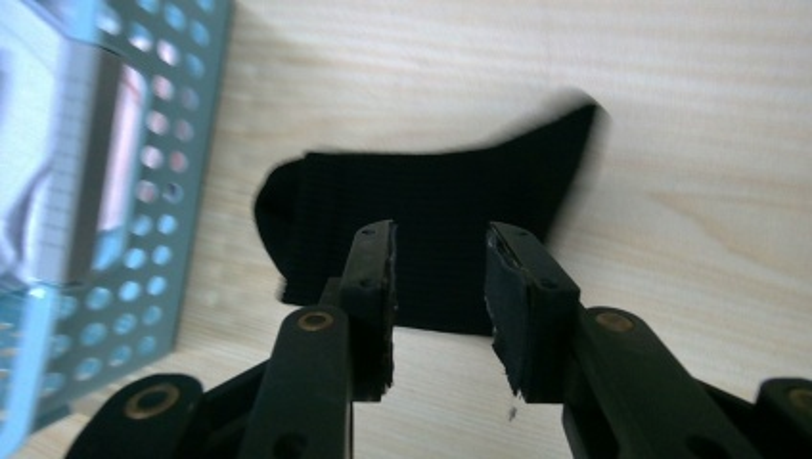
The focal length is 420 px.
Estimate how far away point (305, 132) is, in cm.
20.4
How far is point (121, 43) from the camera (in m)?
0.15
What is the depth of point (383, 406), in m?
0.20
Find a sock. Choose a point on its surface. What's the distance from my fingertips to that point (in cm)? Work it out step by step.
Where the fingertips would meet: pixel (437, 261), depth ~ 11.2 cm
Sock: pixel (431, 192), depth ~ 18.9 cm
Forward = object depth - fingertip depth = 18.9 - 11.2 = 7.7 cm
Right of the fingertips ~ 0.4 cm
Down from the fingertips ~ -2.6 cm
Total distance = sqrt(forward**2 + right**2 + down**2) = sqrt(7.7**2 + 0.4**2 + (-2.6)**2) = 8.1 cm
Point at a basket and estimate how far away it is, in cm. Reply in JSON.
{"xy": [144, 192], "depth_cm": 17.9}
